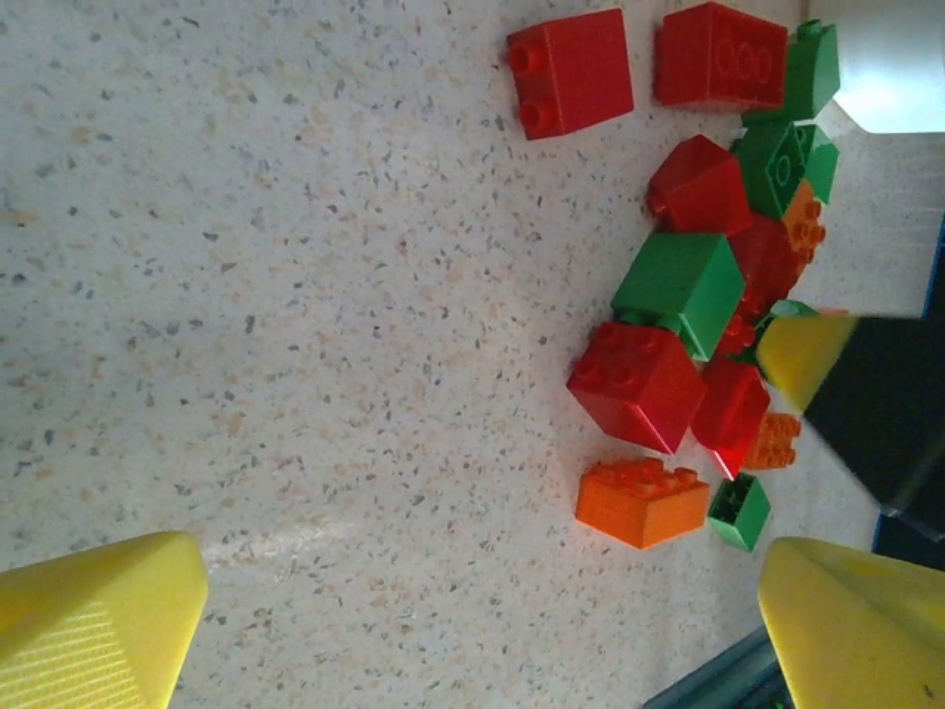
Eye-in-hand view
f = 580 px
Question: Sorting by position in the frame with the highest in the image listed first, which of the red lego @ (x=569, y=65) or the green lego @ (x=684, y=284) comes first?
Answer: The red lego.

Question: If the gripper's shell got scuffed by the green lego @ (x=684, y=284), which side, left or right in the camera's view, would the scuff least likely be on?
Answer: Left.

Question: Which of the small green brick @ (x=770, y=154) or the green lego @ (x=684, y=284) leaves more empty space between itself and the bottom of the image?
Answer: The small green brick.

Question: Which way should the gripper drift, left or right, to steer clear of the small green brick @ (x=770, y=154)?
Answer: Left.

